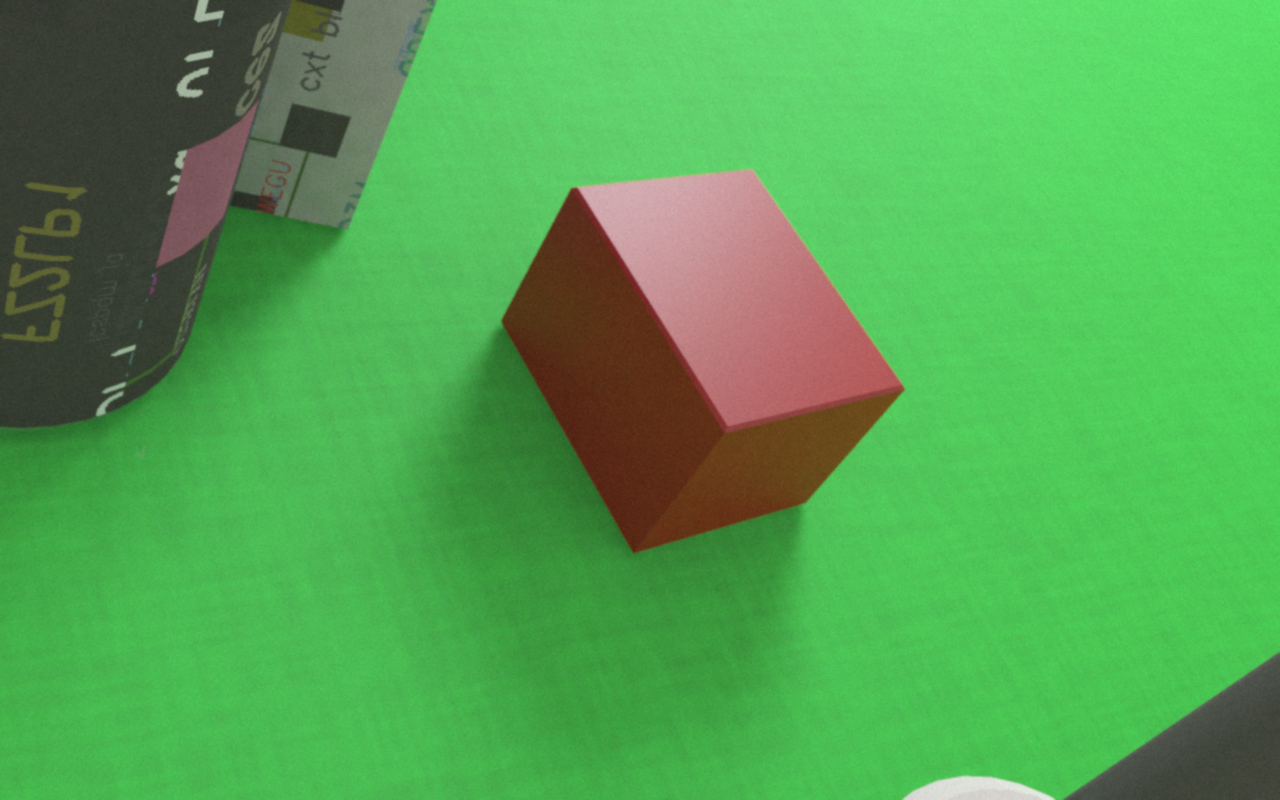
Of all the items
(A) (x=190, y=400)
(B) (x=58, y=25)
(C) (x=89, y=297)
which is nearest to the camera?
(B) (x=58, y=25)

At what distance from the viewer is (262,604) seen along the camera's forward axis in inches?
10.10

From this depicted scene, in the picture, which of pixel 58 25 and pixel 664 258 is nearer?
pixel 58 25

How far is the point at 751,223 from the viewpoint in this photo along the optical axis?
30.8 centimetres

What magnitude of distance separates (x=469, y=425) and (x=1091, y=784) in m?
0.141

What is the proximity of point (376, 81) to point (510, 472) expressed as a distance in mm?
81

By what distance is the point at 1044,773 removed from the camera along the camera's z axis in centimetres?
30.7

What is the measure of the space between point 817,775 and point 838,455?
0.218ft

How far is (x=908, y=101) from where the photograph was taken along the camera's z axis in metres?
0.451

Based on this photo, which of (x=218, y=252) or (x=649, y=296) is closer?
(x=649, y=296)

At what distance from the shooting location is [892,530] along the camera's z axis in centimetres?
33.3

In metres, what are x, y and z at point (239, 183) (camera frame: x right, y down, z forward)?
(-0.083, -0.045, 0.305)

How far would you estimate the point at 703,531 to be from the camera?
30.7 cm

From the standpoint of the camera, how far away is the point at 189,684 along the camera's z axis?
24.2cm

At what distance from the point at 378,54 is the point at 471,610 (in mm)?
107

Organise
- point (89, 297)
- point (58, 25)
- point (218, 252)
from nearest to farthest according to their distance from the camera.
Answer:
point (58, 25) → point (89, 297) → point (218, 252)

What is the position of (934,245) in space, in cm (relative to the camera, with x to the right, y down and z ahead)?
(8.2, -4.3, 40.9)

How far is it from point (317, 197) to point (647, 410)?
3.40 inches

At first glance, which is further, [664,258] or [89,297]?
[664,258]

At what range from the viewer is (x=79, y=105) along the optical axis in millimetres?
200

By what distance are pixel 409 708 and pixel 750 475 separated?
82mm

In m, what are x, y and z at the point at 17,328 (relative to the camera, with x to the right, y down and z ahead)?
(-0.098, -0.011, 0.233)

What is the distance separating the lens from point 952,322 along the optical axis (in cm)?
39.1
